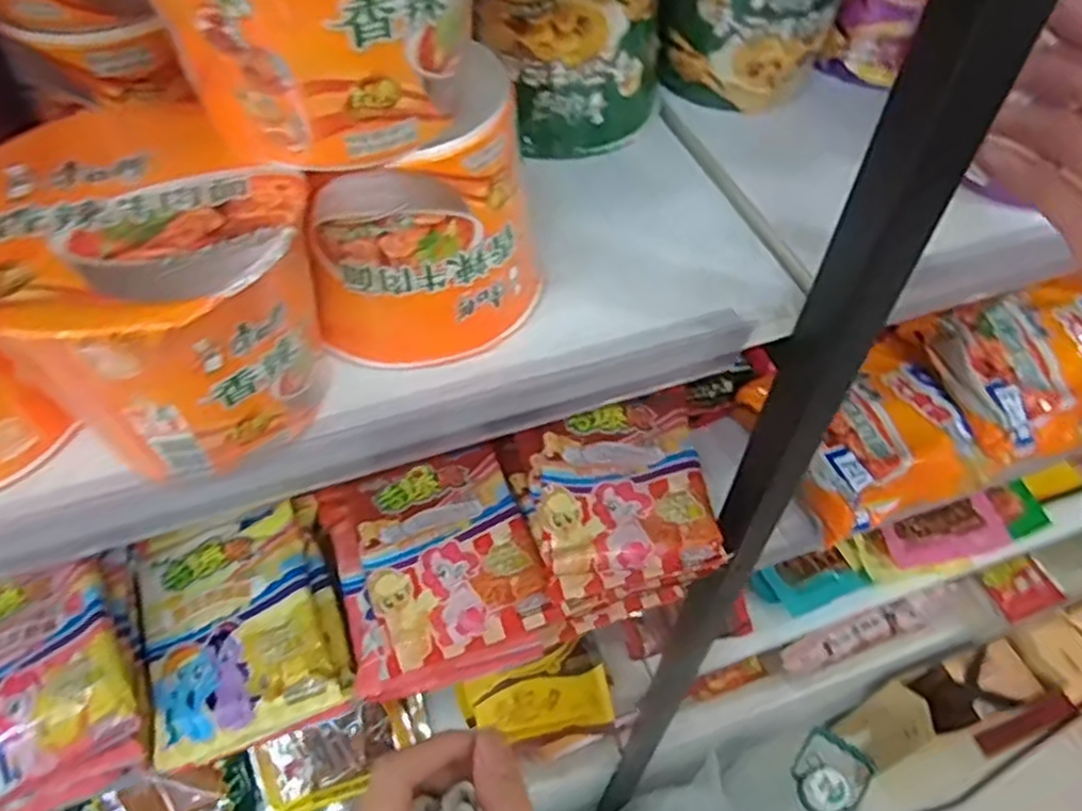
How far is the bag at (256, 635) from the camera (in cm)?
52.8
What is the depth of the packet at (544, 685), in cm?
85.6
